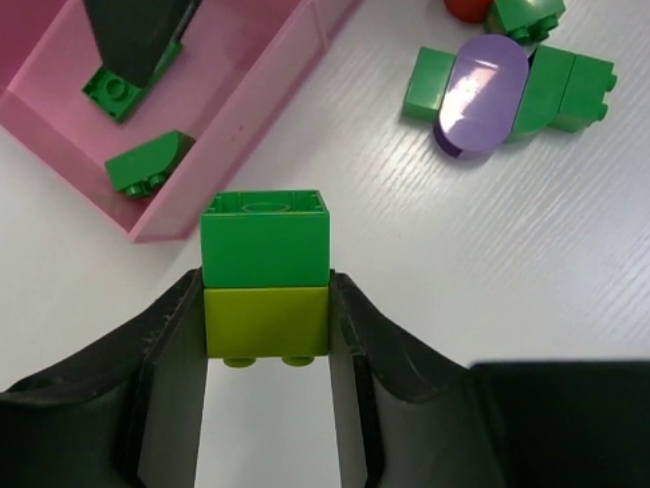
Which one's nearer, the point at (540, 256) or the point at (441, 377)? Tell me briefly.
The point at (441, 377), it seems.
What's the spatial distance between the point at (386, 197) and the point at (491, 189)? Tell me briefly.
The distance is about 5.9 centimeters.
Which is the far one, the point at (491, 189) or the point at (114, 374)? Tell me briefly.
I think the point at (491, 189).
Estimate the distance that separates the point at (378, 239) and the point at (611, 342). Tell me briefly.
Around 13.9 centimeters.
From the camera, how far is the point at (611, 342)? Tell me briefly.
I'd say 29.9 centimeters.
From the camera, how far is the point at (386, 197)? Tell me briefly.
Estimated at 31.1 centimeters.
